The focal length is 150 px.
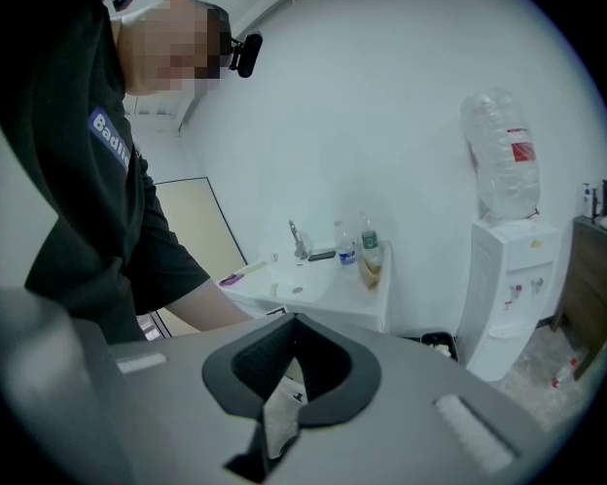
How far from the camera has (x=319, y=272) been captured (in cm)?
74.1

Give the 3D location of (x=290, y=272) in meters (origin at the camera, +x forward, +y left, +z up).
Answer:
(0.877, 0.080, -0.183)

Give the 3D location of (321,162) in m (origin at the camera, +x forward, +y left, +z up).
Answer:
(0.725, -0.097, 0.426)

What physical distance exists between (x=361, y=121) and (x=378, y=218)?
1.563ft

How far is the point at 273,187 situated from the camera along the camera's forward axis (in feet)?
3.09

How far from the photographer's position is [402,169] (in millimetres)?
541

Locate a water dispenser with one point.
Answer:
[507,289]

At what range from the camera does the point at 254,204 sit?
3.591 feet

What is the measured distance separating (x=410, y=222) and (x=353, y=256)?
36.0 cm

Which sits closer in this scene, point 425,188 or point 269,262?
point 425,188

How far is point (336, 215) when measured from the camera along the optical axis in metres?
0.79

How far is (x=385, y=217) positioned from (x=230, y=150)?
1.28 meters

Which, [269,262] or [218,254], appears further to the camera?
[218,254]

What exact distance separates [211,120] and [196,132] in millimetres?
384

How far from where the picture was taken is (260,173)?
3.161ft

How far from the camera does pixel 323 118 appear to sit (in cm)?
62.3

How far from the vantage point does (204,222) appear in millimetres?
1231

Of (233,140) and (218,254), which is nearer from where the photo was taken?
(233,140)
